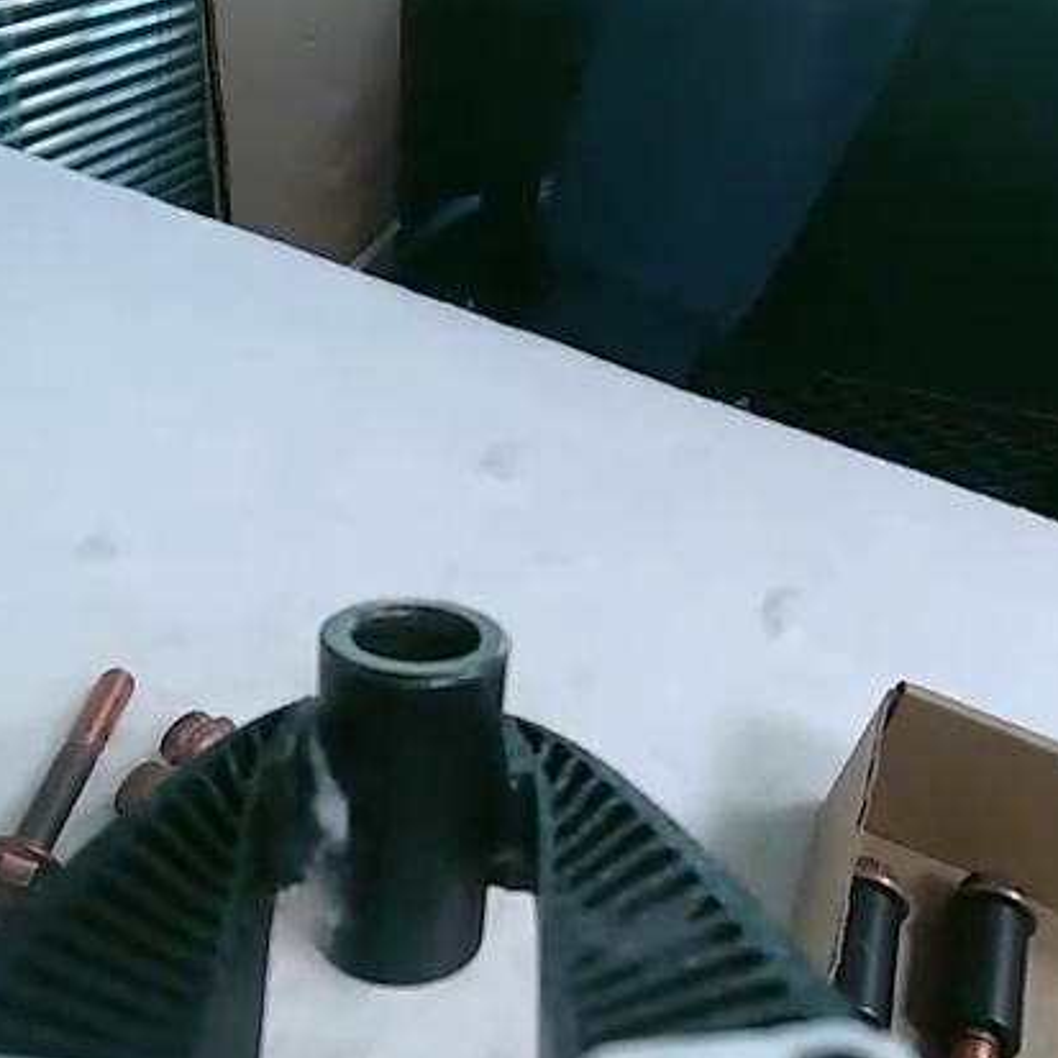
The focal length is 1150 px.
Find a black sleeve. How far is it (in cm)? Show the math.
Pixel: (406, 785)
Edge pixels: (416, 600), (416, 984)
Apparent size = 984 - 600 = 384 px
Real size ≈ 4.3 cm
Depth = focal length × real size / apparent size = 1150 × 4.3 / 384 = 12.9 cm
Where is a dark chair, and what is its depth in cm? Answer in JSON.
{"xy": [1002, 219], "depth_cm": 65.0}
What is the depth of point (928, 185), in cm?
64.2
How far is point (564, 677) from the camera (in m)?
0.361
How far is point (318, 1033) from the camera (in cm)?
25.8
